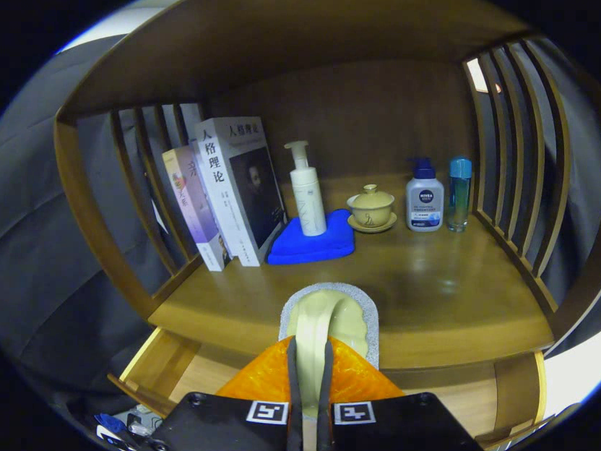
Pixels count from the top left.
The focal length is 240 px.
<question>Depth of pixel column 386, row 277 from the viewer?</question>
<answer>284 millimeters.</answer>
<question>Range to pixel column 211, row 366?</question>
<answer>317 millimeters.</answer>
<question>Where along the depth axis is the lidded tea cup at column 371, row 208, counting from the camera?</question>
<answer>363 millimeters.</answer>
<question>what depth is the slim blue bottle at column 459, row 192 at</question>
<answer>313 millimeters.</answer>
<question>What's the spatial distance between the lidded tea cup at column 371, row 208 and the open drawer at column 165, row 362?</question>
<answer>444 millimeters.</answer>
